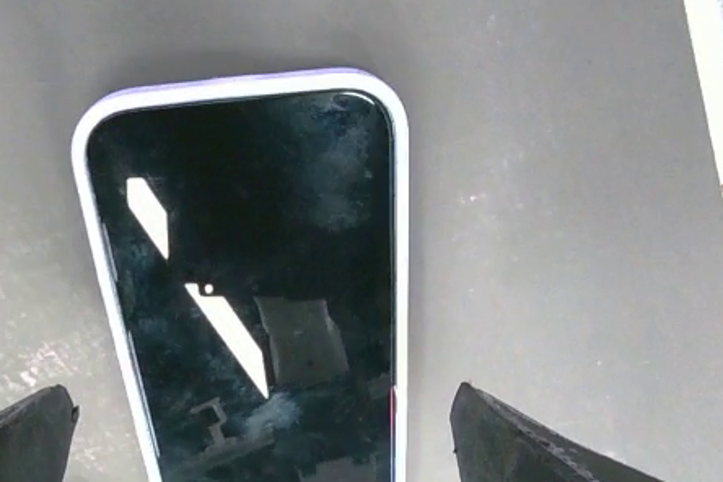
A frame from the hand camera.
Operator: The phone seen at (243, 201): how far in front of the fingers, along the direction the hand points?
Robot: roughly 3.8 centimetres
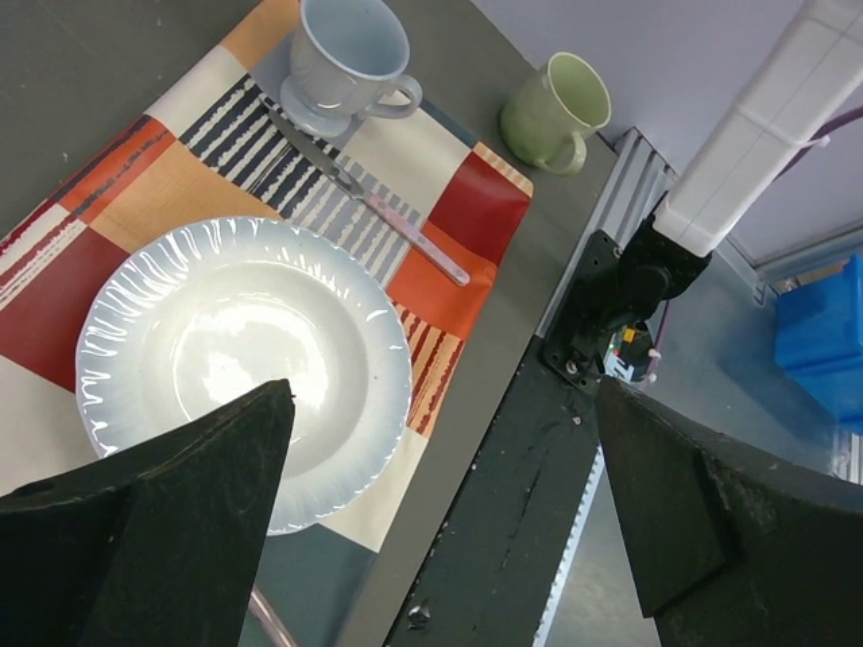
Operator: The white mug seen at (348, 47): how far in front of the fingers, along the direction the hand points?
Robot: roughly 36.3 centimetres
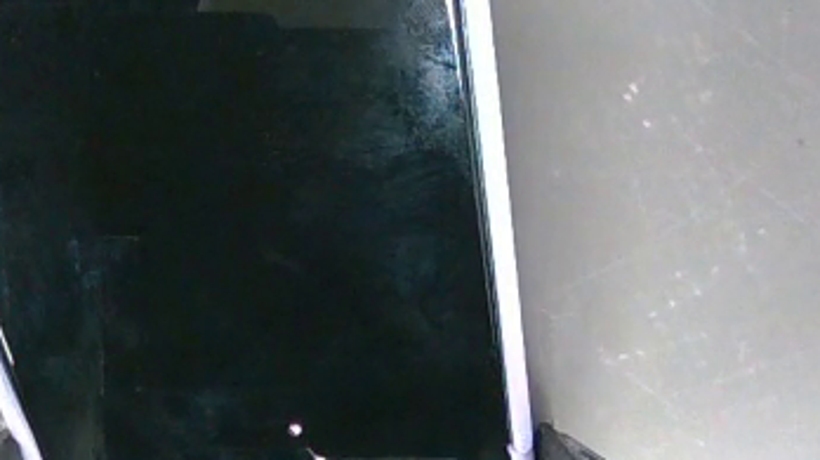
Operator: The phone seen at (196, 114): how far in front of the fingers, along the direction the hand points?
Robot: roughly 1.5 centimetres
